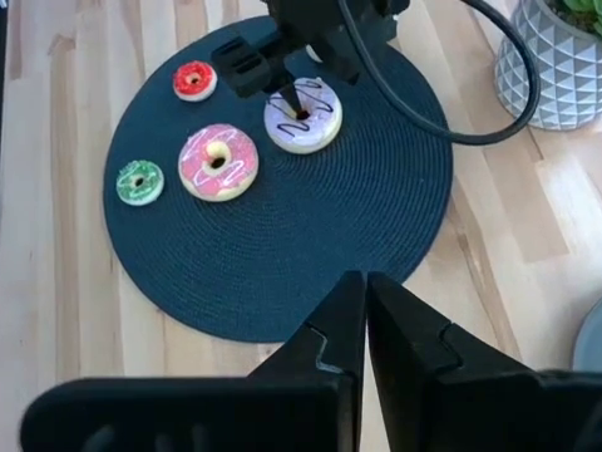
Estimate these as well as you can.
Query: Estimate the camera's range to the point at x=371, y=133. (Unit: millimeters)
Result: 430 millimeters
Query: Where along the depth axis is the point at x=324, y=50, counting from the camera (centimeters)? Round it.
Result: 32 centimeters
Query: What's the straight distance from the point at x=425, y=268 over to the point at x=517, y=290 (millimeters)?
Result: 85 millimeters
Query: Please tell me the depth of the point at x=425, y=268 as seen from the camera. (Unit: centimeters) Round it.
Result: 38 centimeters
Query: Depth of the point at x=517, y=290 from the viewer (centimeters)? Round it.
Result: 36 centimeters
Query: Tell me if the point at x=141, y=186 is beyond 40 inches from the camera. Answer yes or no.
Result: no
